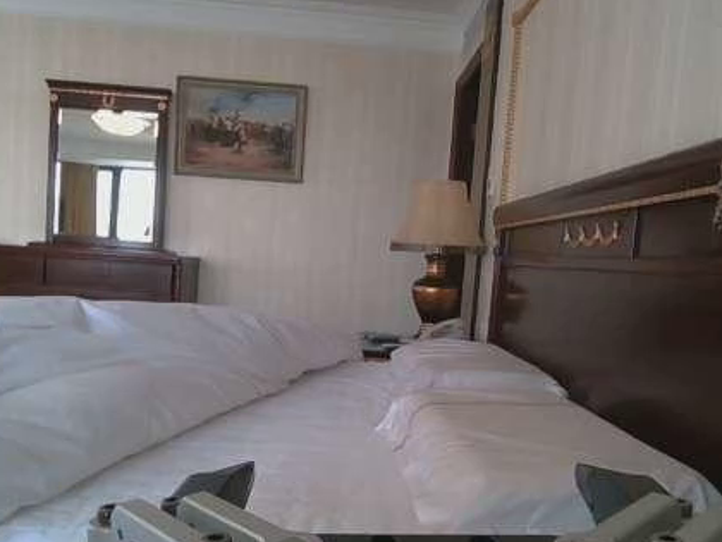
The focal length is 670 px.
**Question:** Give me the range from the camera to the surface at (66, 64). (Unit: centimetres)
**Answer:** 424.1

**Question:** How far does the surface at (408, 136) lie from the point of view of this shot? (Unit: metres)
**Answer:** 4.315

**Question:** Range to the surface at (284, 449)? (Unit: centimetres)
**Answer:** 128.8

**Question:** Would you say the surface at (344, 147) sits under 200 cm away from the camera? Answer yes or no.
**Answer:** No

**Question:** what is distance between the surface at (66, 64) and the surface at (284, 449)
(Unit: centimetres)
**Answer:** 373.7

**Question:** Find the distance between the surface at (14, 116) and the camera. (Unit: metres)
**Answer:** 4.236

